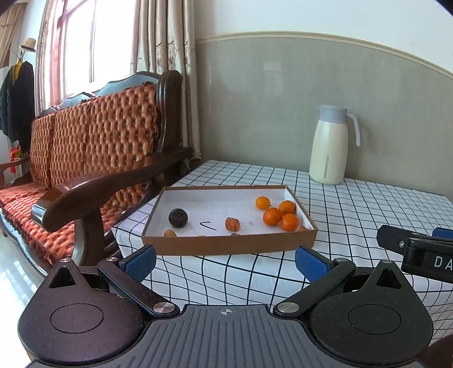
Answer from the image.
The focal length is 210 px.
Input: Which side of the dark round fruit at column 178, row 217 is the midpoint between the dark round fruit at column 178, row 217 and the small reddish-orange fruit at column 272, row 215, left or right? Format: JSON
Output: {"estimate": "right"}
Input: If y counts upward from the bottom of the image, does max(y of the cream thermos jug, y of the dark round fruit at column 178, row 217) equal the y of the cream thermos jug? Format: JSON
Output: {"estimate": "yes"}
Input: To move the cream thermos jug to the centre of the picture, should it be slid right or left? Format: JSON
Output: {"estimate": "left"}
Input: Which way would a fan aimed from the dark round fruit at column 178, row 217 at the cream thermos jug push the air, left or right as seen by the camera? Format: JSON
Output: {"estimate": "right"}
